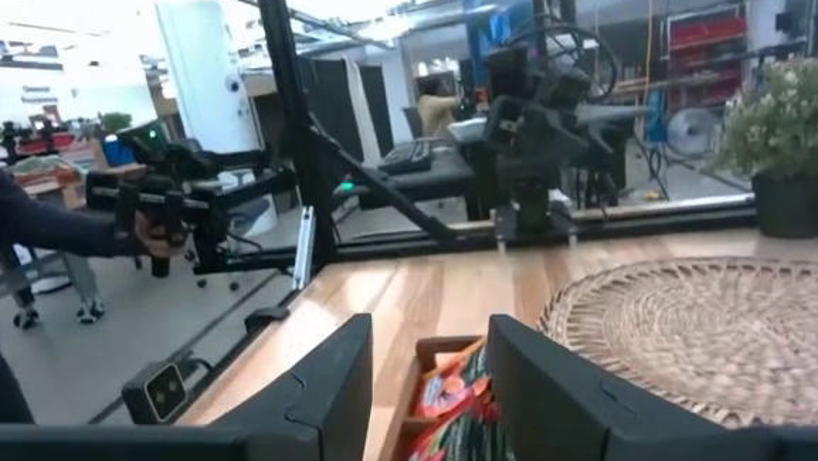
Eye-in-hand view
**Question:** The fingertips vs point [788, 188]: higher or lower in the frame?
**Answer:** lower

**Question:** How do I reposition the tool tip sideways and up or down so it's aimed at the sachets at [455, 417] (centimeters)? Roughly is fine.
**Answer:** right: 3 cm; down: 13 cm

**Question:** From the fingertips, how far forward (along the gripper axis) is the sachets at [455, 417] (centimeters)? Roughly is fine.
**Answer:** about 13 cm

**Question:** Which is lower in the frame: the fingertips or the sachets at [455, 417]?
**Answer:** the sachets at [455, 417]

